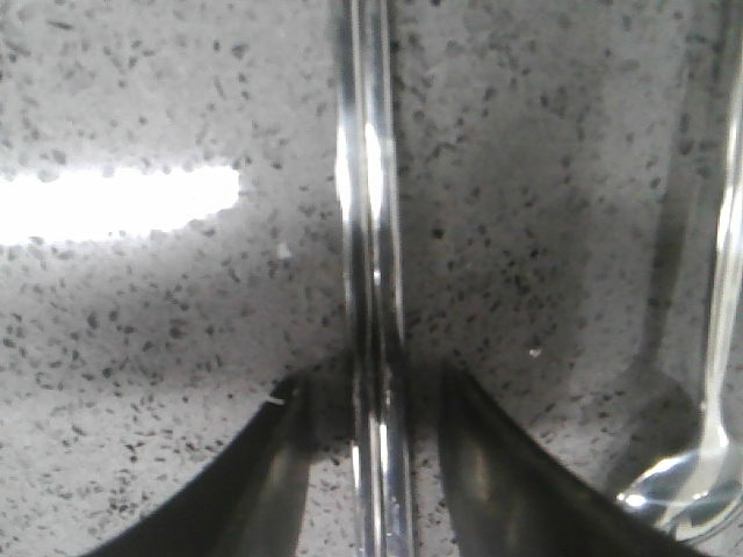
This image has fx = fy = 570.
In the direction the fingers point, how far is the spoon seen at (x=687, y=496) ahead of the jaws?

1.7 cm.

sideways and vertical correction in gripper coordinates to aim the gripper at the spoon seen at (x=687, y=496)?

7.7 cm to the right, 3.4 cm down.

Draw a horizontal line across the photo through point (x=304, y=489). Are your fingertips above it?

Yes.

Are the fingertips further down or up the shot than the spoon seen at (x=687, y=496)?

Up.

